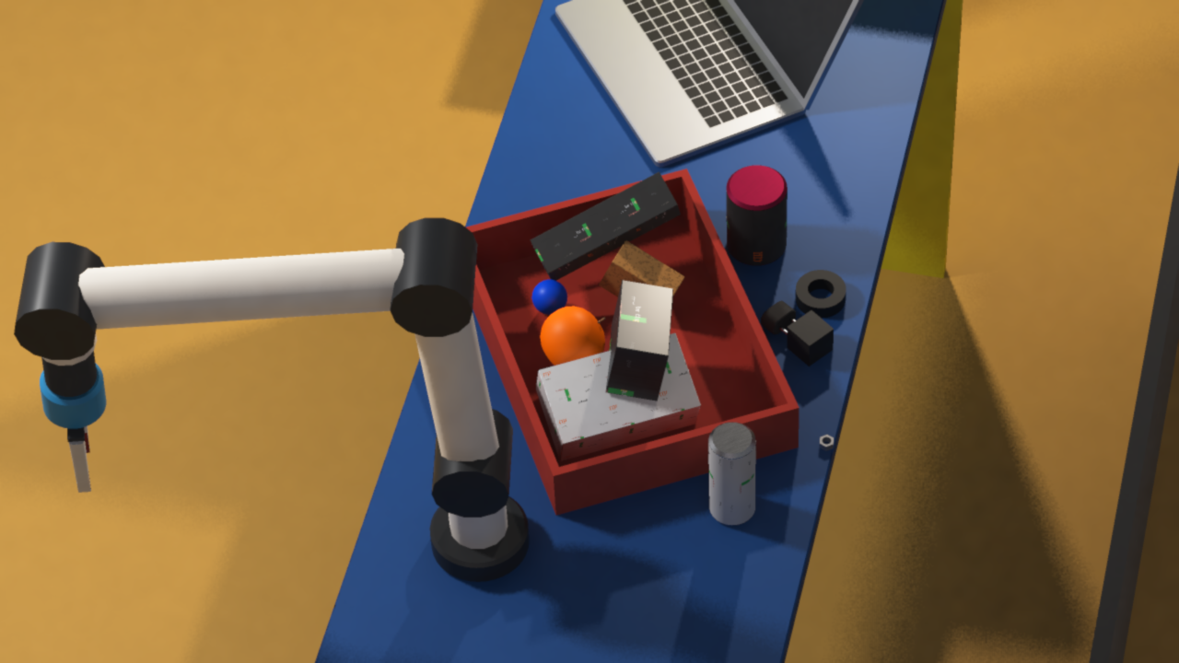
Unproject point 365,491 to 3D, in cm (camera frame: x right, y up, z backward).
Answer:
(-31.6, -22.5, -505.1)

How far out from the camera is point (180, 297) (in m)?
3.781

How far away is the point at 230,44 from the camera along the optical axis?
5627 millimetres

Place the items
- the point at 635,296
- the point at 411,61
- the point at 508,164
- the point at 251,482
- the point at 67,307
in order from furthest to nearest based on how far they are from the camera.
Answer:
1. the point at 411,61
2. the point at 251,482
3. the point at 508,164
4. the point at 635,296
5. the point at 67,307

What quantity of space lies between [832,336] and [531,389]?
365 millimetres

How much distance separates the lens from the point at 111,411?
5160 mm

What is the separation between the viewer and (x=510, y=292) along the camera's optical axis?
4389mm

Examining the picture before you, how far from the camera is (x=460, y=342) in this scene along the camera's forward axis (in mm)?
3826

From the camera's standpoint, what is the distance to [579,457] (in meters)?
4.222

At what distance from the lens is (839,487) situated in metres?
5.026

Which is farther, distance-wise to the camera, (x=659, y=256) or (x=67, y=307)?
(x=659, y=256)

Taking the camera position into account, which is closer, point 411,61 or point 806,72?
point 806,72

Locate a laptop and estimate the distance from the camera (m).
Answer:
[707,63], 4.613 m

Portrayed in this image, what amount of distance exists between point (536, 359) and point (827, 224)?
416mm

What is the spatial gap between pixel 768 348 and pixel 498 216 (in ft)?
1.444

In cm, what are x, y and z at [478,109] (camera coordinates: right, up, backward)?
(-17.1, 34.2, -551.9)

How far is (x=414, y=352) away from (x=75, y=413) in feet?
4.338

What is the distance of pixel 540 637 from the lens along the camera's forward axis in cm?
406.1
